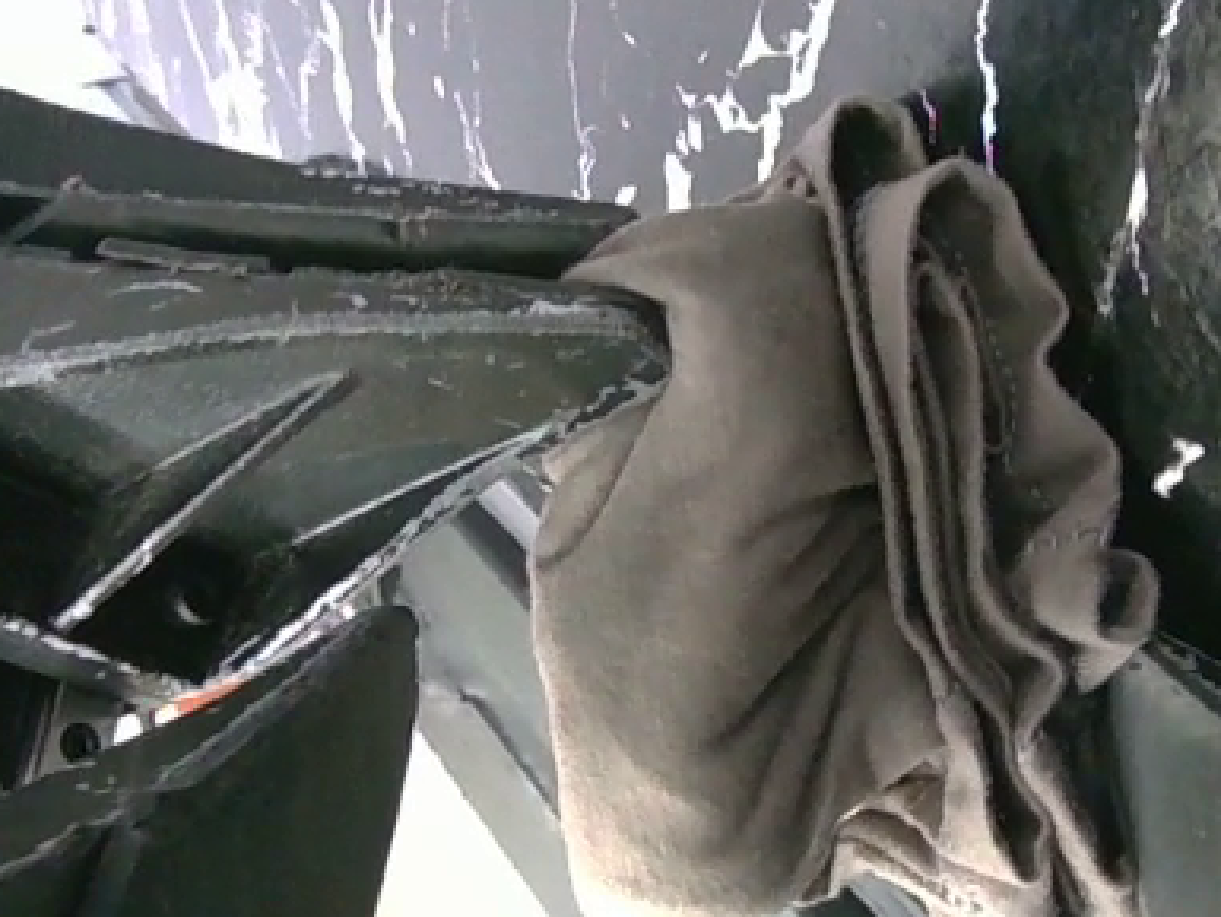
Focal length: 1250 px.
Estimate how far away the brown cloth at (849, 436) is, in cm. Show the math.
True span: about 9.6 cm
Opposite edges: (834, 889), (861, 102)
Span in pixels = sqrt((861 - 834)^2 + (889 - 102)^2) = 787 px
Depth = focal length * true span / span in pixels = 1250 * 9.6 / 787 = 15.2 cm
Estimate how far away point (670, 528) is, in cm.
13.8
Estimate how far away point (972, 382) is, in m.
0.137
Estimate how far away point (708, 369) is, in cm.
13.4
